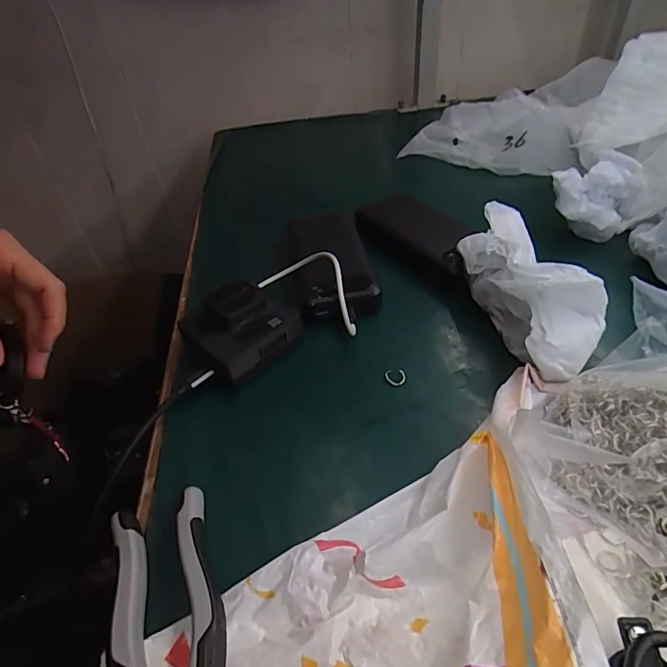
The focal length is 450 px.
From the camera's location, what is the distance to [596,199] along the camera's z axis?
440mm

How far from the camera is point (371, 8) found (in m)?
0.813

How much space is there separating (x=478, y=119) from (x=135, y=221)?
0.719 meters

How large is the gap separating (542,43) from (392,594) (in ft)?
3.499

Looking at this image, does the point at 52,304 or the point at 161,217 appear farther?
the point at 161,217

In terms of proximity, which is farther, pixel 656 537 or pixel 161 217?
pixel 161 217

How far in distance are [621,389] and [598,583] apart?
11.9 cm

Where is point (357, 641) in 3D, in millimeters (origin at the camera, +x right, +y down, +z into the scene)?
(12, 153, 224)

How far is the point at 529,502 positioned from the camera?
0.220 metres

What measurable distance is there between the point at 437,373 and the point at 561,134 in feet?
1.359

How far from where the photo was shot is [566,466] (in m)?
0.275

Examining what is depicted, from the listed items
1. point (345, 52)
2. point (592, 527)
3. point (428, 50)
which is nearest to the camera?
point (592, 527)

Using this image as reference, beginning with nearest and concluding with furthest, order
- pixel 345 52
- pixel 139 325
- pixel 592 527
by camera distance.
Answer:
pixel 592 527
pixel 345 52
pixel 139 325

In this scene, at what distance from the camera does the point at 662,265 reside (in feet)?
1.278

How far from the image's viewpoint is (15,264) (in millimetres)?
288

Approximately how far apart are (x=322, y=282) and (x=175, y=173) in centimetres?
63.8

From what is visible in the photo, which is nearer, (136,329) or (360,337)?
(360,337)

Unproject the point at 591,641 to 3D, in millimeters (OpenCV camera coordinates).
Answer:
(99, 118, 174)

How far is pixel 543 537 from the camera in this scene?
20.5cm

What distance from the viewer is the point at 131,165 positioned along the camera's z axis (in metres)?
0.885

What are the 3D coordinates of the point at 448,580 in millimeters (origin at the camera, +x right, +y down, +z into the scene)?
(62, 133, 244)

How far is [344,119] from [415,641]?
78.7 centimetres

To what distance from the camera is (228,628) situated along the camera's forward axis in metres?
0.235
